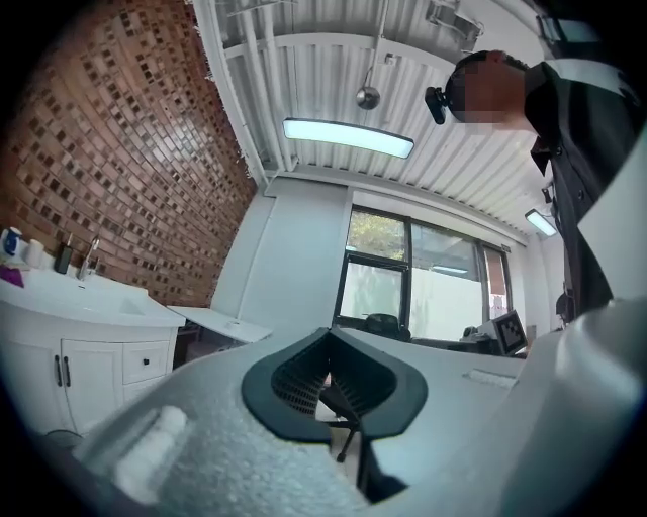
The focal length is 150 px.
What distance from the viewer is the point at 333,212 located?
1918 mm

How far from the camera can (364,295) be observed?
1.903 meters

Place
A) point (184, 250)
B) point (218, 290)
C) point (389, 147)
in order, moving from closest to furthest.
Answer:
1. point (184, 250)
2. point (389, 147)
3. point (218, 290)

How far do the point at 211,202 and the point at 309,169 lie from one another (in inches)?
53.79

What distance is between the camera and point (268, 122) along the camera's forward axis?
122.7 centimetres

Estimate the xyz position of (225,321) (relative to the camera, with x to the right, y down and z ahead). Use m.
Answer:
(-0.892, 0.596, 1.165)

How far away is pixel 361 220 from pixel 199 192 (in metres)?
2.011

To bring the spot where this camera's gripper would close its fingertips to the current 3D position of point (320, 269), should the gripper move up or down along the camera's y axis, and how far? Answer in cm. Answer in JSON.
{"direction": "down", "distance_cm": 9.9}

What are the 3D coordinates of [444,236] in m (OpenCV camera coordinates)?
(2.033, -0.317, 2.238)

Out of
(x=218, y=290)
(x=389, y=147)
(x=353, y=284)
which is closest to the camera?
(x=389, y=147)

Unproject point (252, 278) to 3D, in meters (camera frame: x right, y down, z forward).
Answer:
(-0.819, 0.257, 1.601)

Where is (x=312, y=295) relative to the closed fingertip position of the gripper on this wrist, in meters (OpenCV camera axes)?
(-0.142, 0.367, 1.451)

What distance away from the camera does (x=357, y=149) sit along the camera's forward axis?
5.576 feet

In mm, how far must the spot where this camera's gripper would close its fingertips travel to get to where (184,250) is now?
1544

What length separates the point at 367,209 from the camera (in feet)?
7.450

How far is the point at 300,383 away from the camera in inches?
2.52

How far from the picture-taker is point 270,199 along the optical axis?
1.971m

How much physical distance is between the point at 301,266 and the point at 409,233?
65.71 inches

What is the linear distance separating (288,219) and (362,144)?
1181 mm

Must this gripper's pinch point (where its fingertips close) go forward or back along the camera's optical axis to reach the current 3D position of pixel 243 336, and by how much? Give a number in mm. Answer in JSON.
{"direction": "forward", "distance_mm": 808}

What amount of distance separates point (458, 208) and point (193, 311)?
357.4 centimetres

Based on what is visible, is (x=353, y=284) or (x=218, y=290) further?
(x=353, y=284)

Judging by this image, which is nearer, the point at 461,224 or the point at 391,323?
the point at 391,323

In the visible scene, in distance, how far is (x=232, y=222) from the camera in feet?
5.412

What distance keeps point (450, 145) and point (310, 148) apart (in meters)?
1.770

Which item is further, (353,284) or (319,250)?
(353,284)

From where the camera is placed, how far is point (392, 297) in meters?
1.901
